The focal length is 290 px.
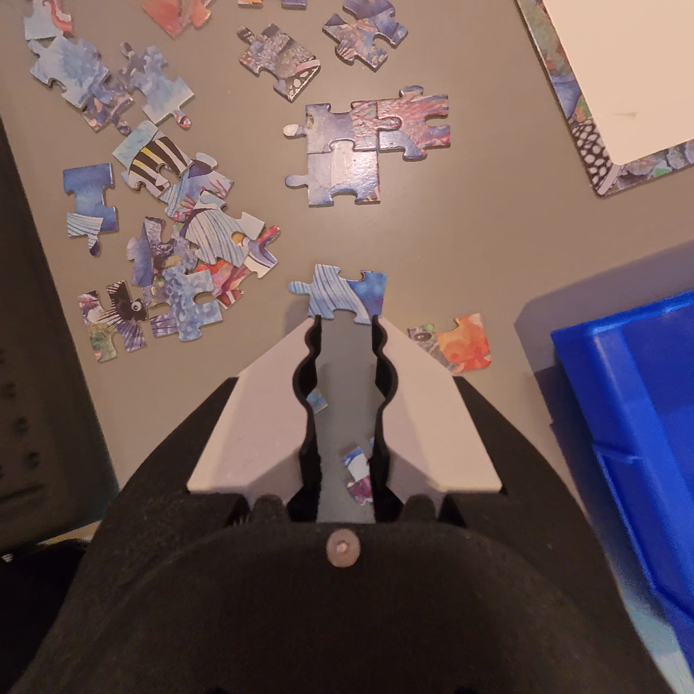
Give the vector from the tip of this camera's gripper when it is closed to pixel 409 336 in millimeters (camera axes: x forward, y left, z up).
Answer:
(34, -39, -8)

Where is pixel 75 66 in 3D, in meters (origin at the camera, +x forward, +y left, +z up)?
(0.199, 0.185, 0.191)

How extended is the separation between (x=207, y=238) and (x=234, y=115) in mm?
87

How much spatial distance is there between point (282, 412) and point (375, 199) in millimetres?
162

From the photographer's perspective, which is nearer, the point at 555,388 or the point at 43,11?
the point at 555,388

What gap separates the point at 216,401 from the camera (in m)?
0.08

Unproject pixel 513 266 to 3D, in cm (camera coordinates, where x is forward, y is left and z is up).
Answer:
(18.4, -10.5, 5.1)

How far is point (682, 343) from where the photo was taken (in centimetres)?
17.5

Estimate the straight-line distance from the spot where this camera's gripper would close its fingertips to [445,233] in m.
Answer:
0.09

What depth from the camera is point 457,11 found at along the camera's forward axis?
0.635ft

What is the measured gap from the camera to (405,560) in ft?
0.16

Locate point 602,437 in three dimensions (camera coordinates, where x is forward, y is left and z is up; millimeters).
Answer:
(145, -127, -45)

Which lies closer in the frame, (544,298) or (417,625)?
(417,625)

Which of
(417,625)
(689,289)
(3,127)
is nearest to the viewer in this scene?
(417,625)

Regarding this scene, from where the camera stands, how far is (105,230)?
0.20m

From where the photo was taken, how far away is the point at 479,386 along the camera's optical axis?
18.2cm

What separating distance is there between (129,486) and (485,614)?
7.0 centimetres

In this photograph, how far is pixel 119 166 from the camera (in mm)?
198

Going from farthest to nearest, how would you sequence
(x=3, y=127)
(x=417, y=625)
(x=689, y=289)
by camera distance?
(x=3, y=127)
(x=689, y=289)
(x=417, y=625)

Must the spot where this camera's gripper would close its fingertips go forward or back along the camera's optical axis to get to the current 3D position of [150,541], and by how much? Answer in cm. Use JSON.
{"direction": "back", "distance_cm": 9.9}

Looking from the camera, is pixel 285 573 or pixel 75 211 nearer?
pixel 285 573

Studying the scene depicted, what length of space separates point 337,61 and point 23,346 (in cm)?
27.0

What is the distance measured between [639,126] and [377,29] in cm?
18.0

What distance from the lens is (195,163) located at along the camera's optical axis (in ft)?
0.64

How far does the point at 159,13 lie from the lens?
0.20m

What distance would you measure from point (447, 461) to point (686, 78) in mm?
297

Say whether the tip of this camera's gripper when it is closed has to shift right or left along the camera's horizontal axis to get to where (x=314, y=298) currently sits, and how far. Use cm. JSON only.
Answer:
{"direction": "left", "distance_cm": 2.2}
